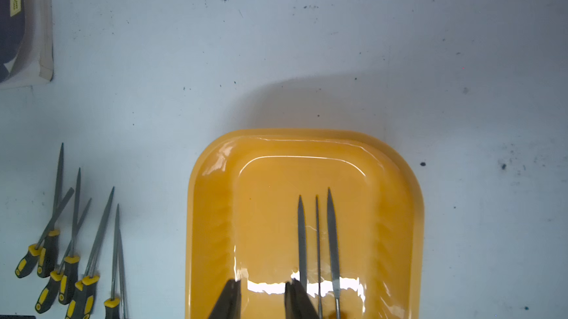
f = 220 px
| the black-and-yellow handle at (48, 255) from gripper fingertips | 35.4 centimetres |
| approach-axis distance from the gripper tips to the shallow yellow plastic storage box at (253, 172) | 14.0 centimetres |
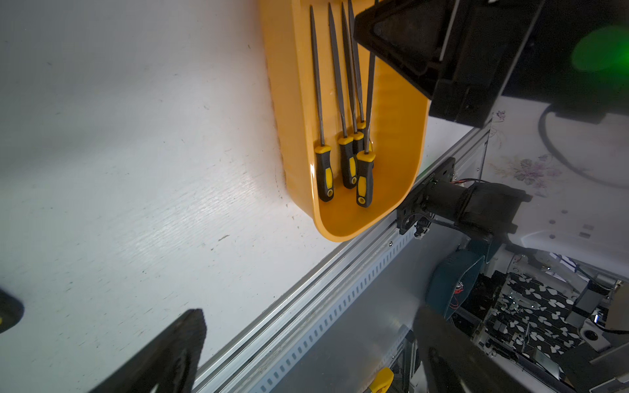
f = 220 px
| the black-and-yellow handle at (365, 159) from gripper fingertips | 18.3 centimetres |
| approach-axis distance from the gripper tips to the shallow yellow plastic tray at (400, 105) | 21.1 centimetres |
